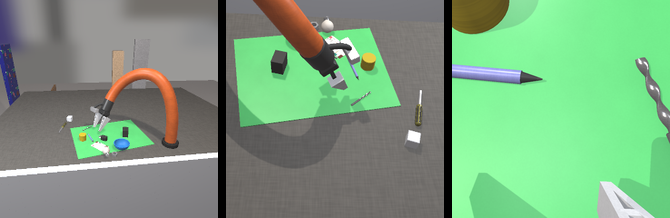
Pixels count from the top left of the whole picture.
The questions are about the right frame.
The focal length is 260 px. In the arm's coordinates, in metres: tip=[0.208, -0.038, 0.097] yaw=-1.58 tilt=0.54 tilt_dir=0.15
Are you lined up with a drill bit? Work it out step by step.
Drill bit: pixel (660, 107)
Going straight down, the gripper lands at: (521, 190)
Offset right in the image ≈ 0.067 m
Offset up in the image ≈ 0.041 m
Image right, in the arm's axes = (cos(yaw), sin(yaw)) = (cos(-1.58), sin(-1.58)) = (-0.009, -1.000)
Image up, in the arm's axes = (-sin(yaw), cos(yaw)) = (1.000, -0.009)
Move = offset right × image right + offset up × image up = 0.067 × (-0.009, -1.000) + 0.041 × (1.000, -0.009) = (0.040, -0.067) m
New position = tip + move = (0.208, -0.038) + (0.040, -0.067) = (0.248, -0.105) m
Length of the move = √(0.040² + (-0.067)²) = 0.078 m
Lined up (within 0.02 m)? 0.078 ≥ 0.02, so no
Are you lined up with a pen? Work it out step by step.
Pen: pixel (461, 71)
Going straight down, the gripper lands at: (521, 190)
Offset right in the image ≈ -0.035 m
Offset up in the image ≈ 0.059 m
Image right, in the arm's axes = (cos(yaw), sin(yaw)) = (cos(-1.58), sin(-1.58)) = (-0.009, -1.000)
Image up, in the arm's axes = (-sin(yaw), cos(yaw)) = (1.000, -0.009)
Move = offset right × image right + offset up × image up = -0.035 × (-0.009, -1.000) + 0.059 × (1.000, -0.009) = (0.059, 0.034) m
New position = tip + move = (0.208, -0.038) + (0.059, 0.034) = (0.267, -0.004) m
Length of the move = √(0.059² + 0.034²) = 0.068 m
Lined up (within 0.02 m)? 0.068 ≥ 0.02, so no
